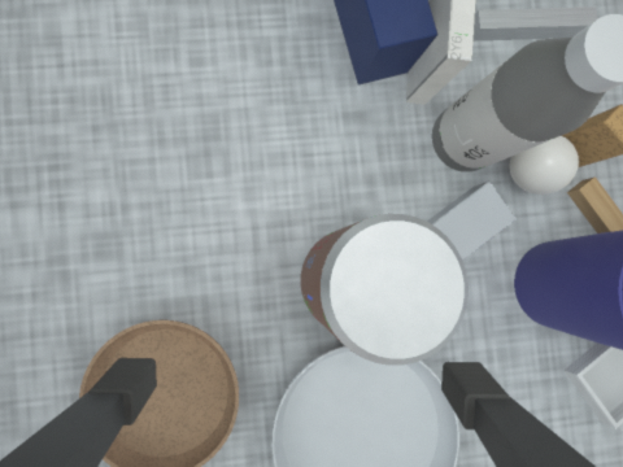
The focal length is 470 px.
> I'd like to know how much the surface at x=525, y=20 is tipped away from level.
2°.
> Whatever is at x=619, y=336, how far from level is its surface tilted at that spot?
88°.
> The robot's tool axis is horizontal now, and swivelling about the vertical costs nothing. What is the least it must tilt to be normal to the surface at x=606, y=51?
90°.
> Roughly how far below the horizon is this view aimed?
82°.
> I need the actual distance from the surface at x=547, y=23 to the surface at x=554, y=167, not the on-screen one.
11 cm.
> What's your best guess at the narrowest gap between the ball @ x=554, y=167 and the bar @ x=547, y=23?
8 cm.
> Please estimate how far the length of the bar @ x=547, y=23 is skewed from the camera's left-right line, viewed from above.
4°.
